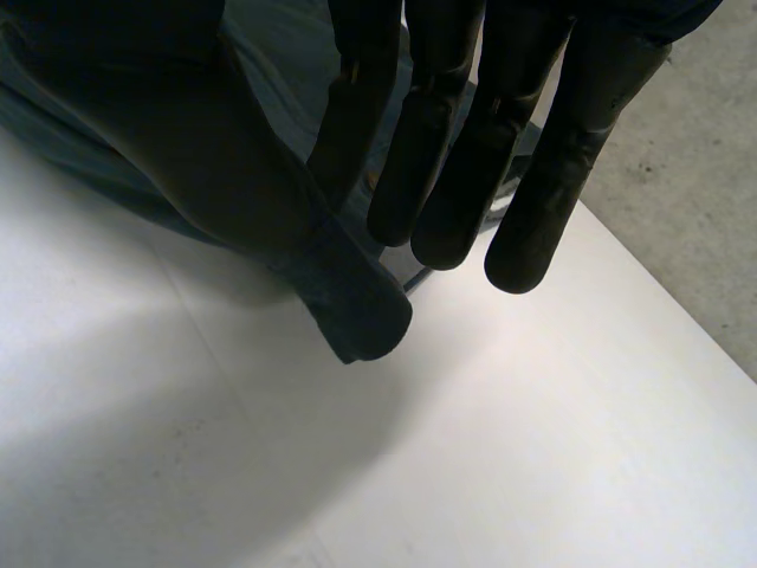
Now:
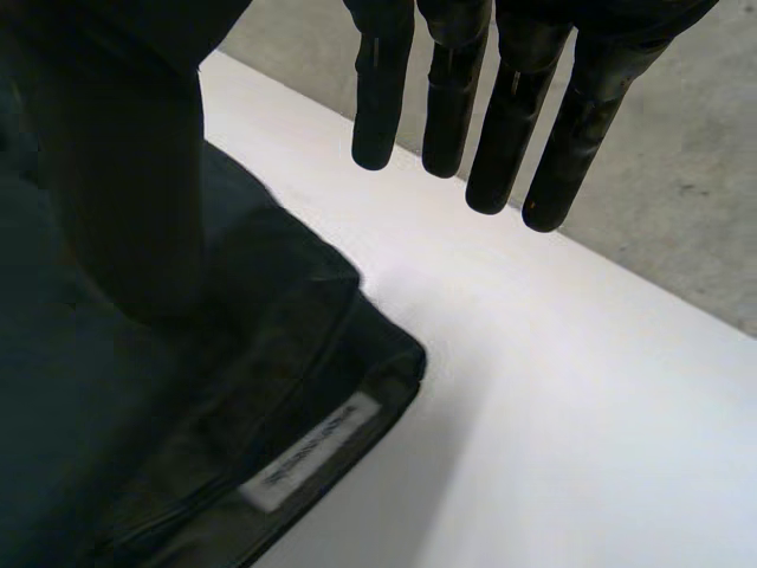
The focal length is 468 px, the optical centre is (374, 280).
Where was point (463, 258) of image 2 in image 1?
[572, 266]
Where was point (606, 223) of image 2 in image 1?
[716, 294]
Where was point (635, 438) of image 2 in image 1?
[699, 486]
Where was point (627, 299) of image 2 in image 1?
[715, 372]
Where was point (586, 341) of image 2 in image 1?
[669, 385]
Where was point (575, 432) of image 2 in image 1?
[644, 451]
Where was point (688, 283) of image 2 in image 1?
out of view
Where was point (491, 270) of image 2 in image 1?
[595, 287]
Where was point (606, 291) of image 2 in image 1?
[696, 356]
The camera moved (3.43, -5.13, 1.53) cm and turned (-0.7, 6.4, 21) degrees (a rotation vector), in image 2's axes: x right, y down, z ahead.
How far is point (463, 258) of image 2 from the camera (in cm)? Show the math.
In image 1: (572, 266)
Lens distortion: small
Without the rotation = (572, 266) rotated by (0.7, -6.4, -21) degrees = (496, 203)
Parallax in y = 203 - 258 = -55 px
Pixels from centre = 203 - 280 = -77 px
Depth = (focal length * move down - pixels from centre * move ahead) / parallax = (468 * (-5.13) - (-77) * 1.53) / (-55) = (-2400.84 - (-117.81)) / (-55) = -2283.03 / (-55) = 41.5 cm
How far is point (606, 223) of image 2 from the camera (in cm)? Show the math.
In image 1: (716, 294)
Lens distortion: small
Without the rotation = (716, 294) rotated by (0.7, -6.4, -21) degrees = (626, 182)
Parallax in y = 182 - 223 = -41 px
Pixels from centre = 182 - 280 = -98 px
Depth = (focal length * move down - pixels from centre * move ahead) / parallax = (468 * (-5.13) - (-98) * 1.53) / (-41) = (-2400.84 - (-149.94)) / (-41) = -2250.9 / (-41) = 54.9 cm
